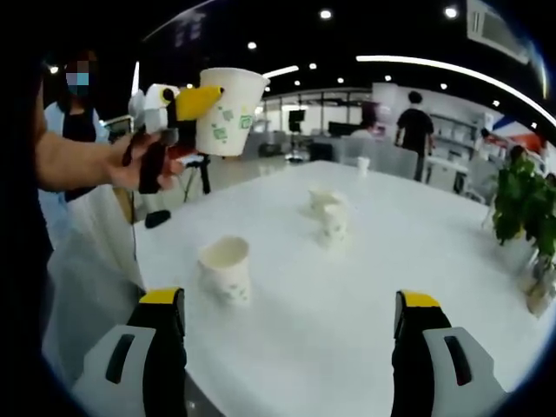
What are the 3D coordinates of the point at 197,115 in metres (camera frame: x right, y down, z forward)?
(-0.079, -0.084, 0.133)

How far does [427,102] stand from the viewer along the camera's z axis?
3.02 metres

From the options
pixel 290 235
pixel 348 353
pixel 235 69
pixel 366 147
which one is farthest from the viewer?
pixel 366 147

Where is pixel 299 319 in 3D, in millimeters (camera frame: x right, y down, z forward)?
(17, 156, 232)

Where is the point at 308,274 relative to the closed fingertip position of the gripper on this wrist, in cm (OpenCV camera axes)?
(2.8, 6.0, 18.7)

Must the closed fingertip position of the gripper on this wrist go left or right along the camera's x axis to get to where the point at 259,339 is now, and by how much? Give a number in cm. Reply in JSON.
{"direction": "left", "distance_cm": 4.9}

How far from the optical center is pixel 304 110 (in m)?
4.25

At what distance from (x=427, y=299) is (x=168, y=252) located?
1.521ft

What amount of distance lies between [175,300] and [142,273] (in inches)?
13.22

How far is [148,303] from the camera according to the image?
69 millimetres

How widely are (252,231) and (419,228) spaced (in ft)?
1.55

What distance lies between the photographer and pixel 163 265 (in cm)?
32.0

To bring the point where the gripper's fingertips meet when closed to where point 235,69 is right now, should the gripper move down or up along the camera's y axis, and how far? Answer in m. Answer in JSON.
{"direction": "up", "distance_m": 0.175}

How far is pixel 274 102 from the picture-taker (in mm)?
5587

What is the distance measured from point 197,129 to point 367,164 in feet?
3.13

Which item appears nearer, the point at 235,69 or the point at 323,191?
the point at 235,69

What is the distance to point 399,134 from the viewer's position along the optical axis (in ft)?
6.60

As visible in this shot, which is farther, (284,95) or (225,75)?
(284,95)

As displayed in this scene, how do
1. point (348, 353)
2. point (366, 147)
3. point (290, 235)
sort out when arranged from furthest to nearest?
point (366, 147) → point (290, 235) → point (348, 353)

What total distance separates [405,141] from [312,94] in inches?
174.88

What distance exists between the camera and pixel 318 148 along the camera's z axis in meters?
4.54

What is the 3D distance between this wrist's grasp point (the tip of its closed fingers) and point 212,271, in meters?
0.13

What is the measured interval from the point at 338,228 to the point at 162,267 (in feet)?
1.25

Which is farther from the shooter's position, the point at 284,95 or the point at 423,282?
the point at 284,95

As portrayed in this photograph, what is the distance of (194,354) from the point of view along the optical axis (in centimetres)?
16.5

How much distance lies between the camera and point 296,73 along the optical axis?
14.869 feet

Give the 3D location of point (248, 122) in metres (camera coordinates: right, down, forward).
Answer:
(-0.036, -0.083, 0.155)
